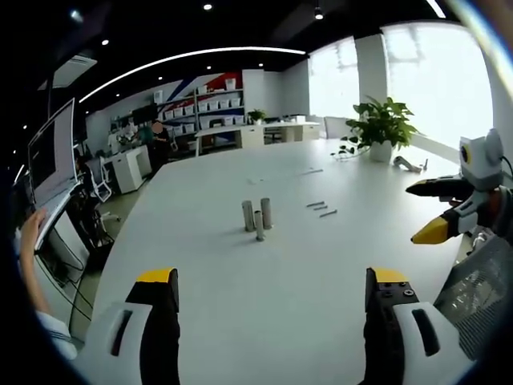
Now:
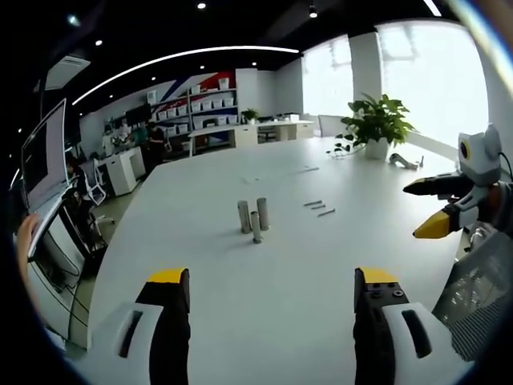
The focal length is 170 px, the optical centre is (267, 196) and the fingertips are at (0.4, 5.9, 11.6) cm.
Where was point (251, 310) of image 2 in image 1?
[253, 306]
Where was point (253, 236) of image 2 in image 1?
[256, 234]
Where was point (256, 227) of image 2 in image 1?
[259, 226]
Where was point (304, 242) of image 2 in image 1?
[307, 242]
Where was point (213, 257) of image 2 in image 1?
[217, 254]
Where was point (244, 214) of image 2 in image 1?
[248, 214]
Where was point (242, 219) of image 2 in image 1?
[246, 218]
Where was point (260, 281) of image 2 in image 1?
[262, 278]
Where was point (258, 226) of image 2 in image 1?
[261, 225]
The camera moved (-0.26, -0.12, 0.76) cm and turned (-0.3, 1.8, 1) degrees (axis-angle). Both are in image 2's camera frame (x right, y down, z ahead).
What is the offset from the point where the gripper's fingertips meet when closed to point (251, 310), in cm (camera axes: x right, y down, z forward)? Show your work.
Match in image 1: (253, 306)
Lens distortion: too large to triangulate
Depth by eye: about 19.1 cm
Right of the camera: about -2.2 cm
Down from the camera: about 15.3 cm
Offset = (right, down, depth) - fingertips = (-2.2, 15.3, 19.1) - (0.4, 5.9, 11.6) = (-2.6, 9.4, 7.5) cm
Between the fingers? no
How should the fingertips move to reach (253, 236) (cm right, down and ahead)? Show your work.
Match in image 1: (256, 234)
Lens distortion: small
Corrected for the turn = (256, 234) rotated by (0.3, -1.8, -1) degrees = (251, 233)
Shift in y = 233 - 236 = -3 px, too small to triangulate
Depth by eye: about 30.9 cm
Right of the camera = (x - centre x) * depth / focal length = (253 - 267) * 30.9 / 170 = -2.5 cm
Down from the camera = (y - centre y) * depth / focal length = (236 - 196) * 30.9 / 170 = 7.3 cm
Offset = (right, down, depth) - fingertips = (-2.5, 7.3, 30.9) - (0.4, 5.9, 11.6) = (-2.9, 1.4, 19.3) cm
Between the fingers? no
